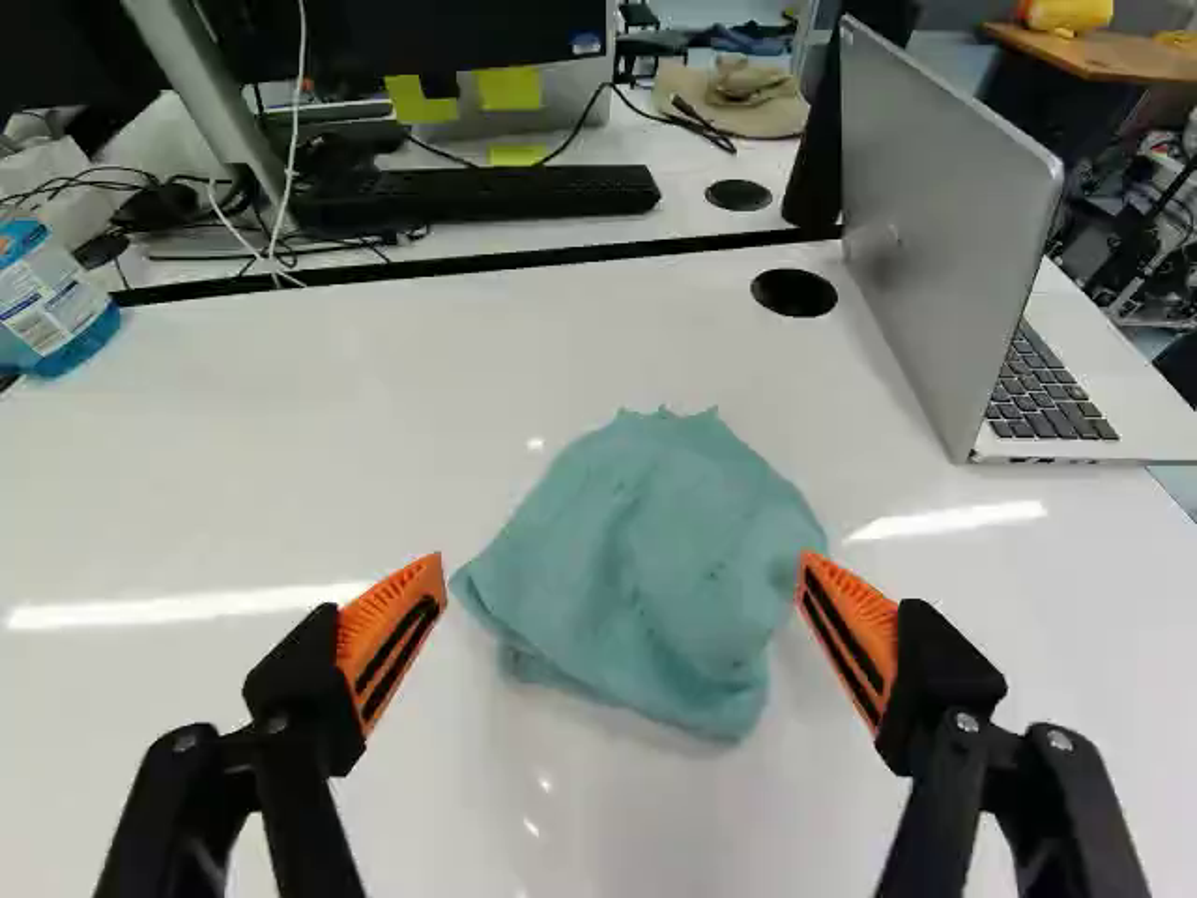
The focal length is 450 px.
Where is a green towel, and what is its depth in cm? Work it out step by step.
Position in the image: (633, 588)
Edges: (543, 481), (766, 675)
Size in pixels = √((766 − 543)² + (675 − 481)²) = 296 px
Physical size ≈ 17.8 cm
Distance = focal length × physical size / size in pixels = 450 × 17.8 / 296 = 27.1 cm
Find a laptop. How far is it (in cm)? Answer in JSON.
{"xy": [1016, 378], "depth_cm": 37.1}
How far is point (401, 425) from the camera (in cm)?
36.5
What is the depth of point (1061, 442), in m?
0.333
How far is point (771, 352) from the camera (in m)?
0.413
